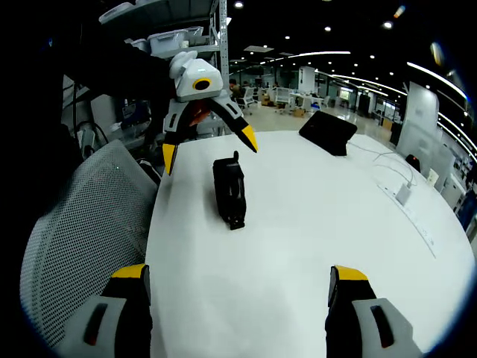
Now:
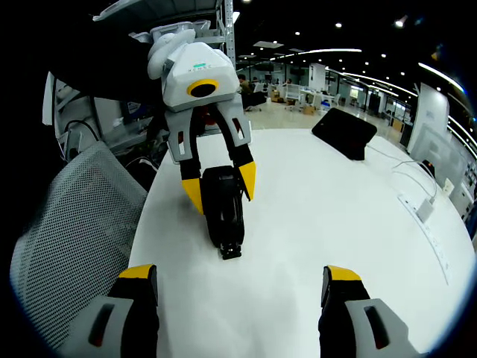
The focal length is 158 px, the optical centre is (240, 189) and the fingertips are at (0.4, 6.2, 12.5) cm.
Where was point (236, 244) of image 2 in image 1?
[240, 216]
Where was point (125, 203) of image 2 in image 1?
[138, 197]
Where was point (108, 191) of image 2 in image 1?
[123, 185]
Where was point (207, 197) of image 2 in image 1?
[219, 180]
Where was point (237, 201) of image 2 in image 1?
[241, 182]
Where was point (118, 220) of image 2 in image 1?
[132, 211]
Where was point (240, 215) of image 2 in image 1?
[243, 193]
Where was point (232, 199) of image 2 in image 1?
[238, 180]
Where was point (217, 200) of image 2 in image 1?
[226, 180]
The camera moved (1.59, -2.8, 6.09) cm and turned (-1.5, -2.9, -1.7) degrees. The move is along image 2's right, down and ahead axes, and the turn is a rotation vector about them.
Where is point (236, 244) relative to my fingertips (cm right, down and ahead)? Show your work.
Match in image 1: (240, 216)
Lens distortion: small
Without the rotation = (240, 216) rotated by (1.5, 2.9, 1.7) degrees = (247, 212)
Disparity in y = 212 − 244 = -32 px
Pixels from centre = 212 − 189 = 23 px
Depth = (focal length × move down − pixels from centre × move ahead) / disparity = (158 × (-2.8) − 23 × 6.09) / (-32) = (-442.4 − 140.07) / (-32) = -582.47 / (-32) = 18.2 cm
Right of the camera ≈ -0.4 cm
Down from the camera ≈ 6.6 cm
Offset = (right, down, depth) − fingertips = (-0.4, 6.6, 18.2) − (0.4, 6.2, 12.5) = (-0.8, 0.4, 5.7) cm
Would the fingertips close on that exact spot? no
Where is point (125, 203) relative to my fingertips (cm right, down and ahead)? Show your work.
Match in image 1: (138, 197)
Lens distortion: too large to triangulate
Depth ≈ 25.1 cm
Right of the camera ≈ -22.5 cm
Down from the camera ≈ 2.9 cm
Offset = (right, down, depth) − fingertips = (-22.5, 2.9, 25.1) − (0.4, 6.2, 12.5) = (-22.9, -3.3, 12.6) cm
Would the fingertips close on that exact spot? no
